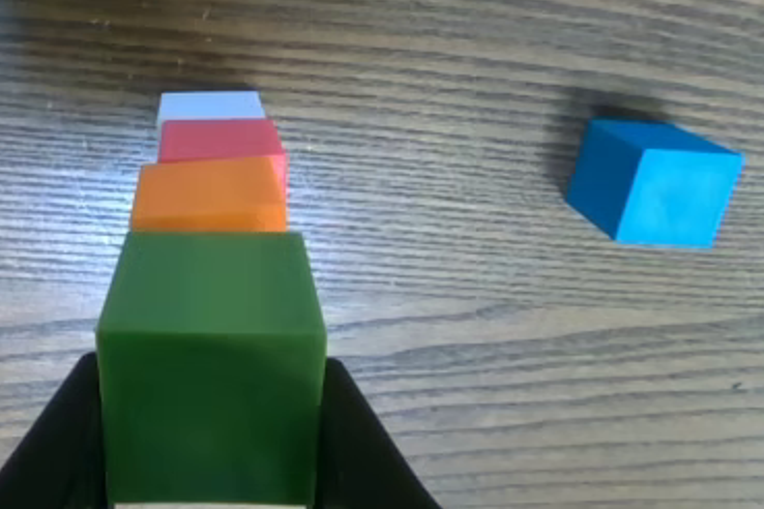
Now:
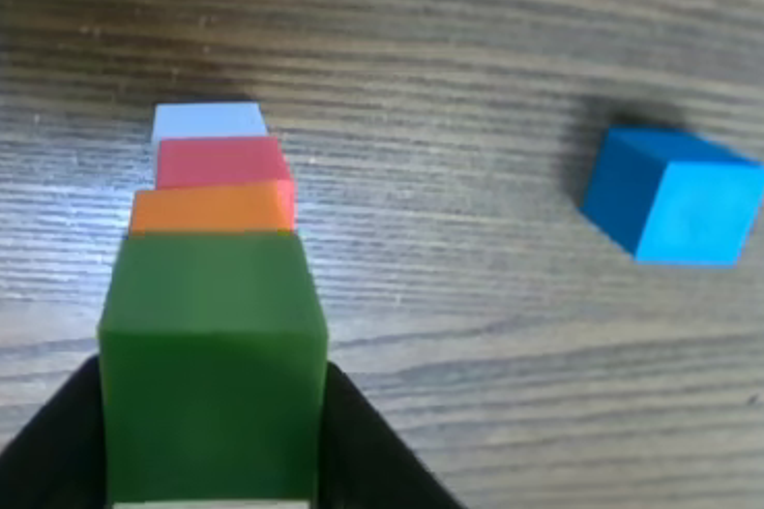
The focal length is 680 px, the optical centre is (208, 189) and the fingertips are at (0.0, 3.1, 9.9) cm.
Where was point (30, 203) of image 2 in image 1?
[41, 186]
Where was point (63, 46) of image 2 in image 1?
[75, 37]
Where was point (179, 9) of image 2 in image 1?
[183, 2]
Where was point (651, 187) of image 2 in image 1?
[629, 175]
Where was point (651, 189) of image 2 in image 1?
[629, 177]
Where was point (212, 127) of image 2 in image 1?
[213, 114]
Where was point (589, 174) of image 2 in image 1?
[573, 163]
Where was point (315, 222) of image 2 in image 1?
[312, 207]
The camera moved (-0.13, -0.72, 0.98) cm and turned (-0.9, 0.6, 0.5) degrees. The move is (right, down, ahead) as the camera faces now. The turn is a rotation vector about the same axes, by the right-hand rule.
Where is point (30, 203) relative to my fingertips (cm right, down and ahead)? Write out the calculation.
Same point in image 1: (41, 186)
Lens distortion: small
Without the rotation = (41, 186) rotated by (0.9, -0.6, -0.5) degrees = (33, 177)
Disparity in y = 177 - 203 = -26 px
Pixels from centre = 177 - 189 = -12 px
Depth = (focal length · move down - pixels from centre · move ahead) / disparity = (680 · (-0.72) - (-12) · 0.98) / (-26) = (-489.6 - (-11.76)) / (-26) = -477.84 / (-26) = 18.4 cm
Right of the camera = (x - centre x) · depth / focal length = (30 - 208) · 18.4 / 680 = -4.8 cm
Down from the camera = (y - centre y) · depth / focal length = (203 - 189) · 18.4 / 680 = 0.4 cm
From the fingertips = (right, down, depth) - fingertips = (-4.8, 0.4, 18.4) - (0.0, 3.1, 9.9) = (-4.8, -2.7, 8.5) cm
Between the fingers? no
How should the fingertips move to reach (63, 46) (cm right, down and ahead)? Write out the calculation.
Same point in image 1: (75, 37)
Lens distortion: small
Without the rotation = (75, 37) rotated by (0.9, -0.6, -0.5) degrees = (66, 27)
Disparity in y = 27 - 46 = -19 px
Pixels from centre = 27 - 189 = -162 px
Depth = (focal length · move down - pixels from centre · move ahead) / disparity = (680 · (-0.72) - (-162) · 0.98) / (-19) = (-489.6 - (-158.76)) / (-19) = -330.84 / (-19) = 17.4 cm
Right of the camera = (x - centre x) · depth / focal length = (63 - 208) · 17.4 / 680 = -3.7 cm
Down from the camera = (y - centre y) · depth / focal length = (46 - 189) · 17.4 / 680 = -3.7 cm
From the fingertips = (right, down, depth) - fingertips = (-3.7, -3.7, 17.4) - (0.0, 3.1, 9.9) = (-3.7, -6.8, 7.5) cm
Between the fingers? no
